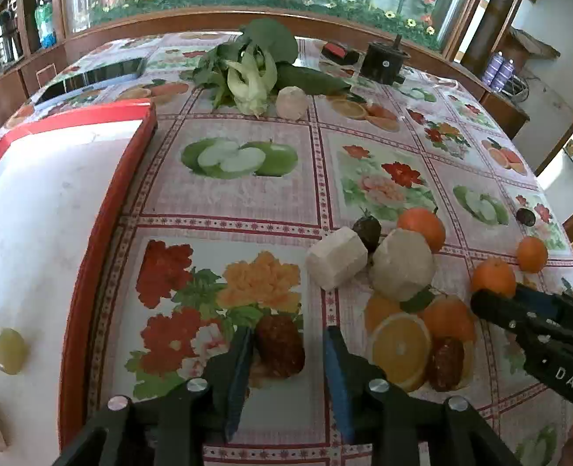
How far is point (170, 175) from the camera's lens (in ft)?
0.573

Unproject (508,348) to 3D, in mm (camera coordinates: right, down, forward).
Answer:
(169, 81, 138)

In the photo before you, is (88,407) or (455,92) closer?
(88,407)

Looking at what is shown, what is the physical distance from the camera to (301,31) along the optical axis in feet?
2.922

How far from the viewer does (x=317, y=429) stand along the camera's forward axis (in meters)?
0.101

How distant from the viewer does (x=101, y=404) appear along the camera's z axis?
0.087m

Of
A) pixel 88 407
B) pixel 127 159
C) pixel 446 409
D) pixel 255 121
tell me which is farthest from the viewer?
pixel 255 121

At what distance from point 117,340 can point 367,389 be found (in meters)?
0.118

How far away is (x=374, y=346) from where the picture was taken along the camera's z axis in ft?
0.425

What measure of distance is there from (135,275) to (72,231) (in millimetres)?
63

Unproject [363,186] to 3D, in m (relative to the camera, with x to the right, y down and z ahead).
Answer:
(0.058, -0.036, 0.198)

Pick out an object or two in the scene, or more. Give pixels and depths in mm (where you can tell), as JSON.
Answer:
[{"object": "dark red date", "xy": [280, 346], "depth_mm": 102}, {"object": "green grape", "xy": [9, 351]}, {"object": "white chunks", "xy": [402, 265], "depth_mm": 128}, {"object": "red tray", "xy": [116, 207], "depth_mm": 134}]

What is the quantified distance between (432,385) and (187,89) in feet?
1.107

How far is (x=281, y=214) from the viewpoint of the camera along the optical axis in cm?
16.9

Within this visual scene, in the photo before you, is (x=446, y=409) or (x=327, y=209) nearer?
(x=446, y=409)

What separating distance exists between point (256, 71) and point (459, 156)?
0.247 meters

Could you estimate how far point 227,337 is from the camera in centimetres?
12.1

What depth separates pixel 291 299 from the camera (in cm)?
13.8
